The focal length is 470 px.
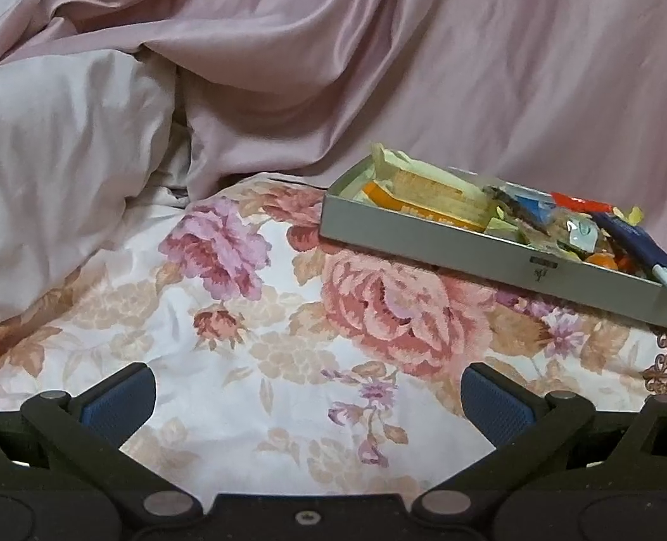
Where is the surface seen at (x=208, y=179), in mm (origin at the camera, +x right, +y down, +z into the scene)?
(-138, -101, 506)

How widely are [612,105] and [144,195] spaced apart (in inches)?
25.68

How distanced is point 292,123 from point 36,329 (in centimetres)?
39.1

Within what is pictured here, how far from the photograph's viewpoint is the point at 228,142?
513mm

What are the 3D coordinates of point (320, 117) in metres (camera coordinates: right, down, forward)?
(-0.016, -0.195, 0.581)

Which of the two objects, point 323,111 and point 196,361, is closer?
point 196,361

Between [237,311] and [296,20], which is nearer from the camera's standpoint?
[237,311]

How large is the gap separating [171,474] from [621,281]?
35.2cm

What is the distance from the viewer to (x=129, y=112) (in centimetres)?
39.1

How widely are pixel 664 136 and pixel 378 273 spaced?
0.588 metres

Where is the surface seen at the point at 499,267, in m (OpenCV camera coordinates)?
(0.132, -0.002, 0.361)

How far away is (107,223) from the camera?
15.29 inches

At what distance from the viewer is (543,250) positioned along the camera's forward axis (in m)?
0.344

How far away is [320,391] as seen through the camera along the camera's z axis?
32.1cm

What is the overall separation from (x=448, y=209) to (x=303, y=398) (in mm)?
212

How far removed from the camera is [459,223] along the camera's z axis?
0.418 m

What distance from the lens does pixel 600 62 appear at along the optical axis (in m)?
0.546

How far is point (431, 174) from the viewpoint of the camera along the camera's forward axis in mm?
397

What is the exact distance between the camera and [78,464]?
0.213 feet

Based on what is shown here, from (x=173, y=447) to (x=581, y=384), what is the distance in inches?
12.66

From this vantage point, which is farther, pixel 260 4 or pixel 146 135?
pixel 260 4

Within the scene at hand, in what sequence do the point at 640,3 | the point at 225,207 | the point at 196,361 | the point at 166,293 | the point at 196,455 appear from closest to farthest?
the point at 196,455
the point at 196,361
the point at 166,293
the point at 225,207
the point at 640,3

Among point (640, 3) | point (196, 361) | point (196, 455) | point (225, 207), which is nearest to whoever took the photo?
point (196, 455)
